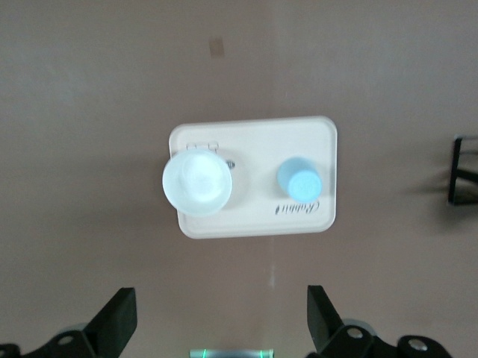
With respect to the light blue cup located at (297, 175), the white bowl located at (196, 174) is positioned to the left in the frame.
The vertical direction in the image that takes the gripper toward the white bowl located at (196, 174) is up.
